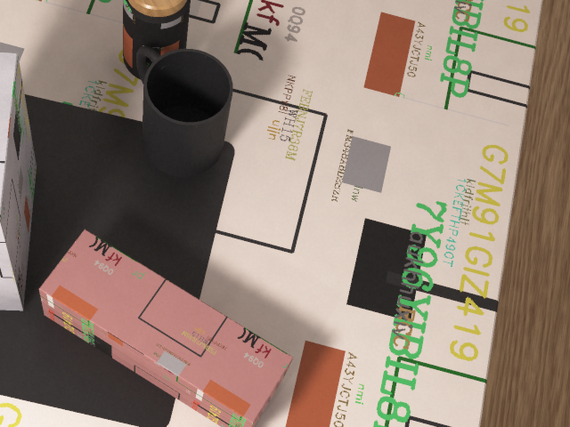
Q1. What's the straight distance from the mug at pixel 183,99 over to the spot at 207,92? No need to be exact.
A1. approx 3 centimetres

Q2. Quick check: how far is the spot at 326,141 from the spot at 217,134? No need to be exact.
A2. Somewhere around 14 centimetres.

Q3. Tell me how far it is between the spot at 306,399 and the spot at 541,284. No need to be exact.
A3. Looks like 97 centimetres.

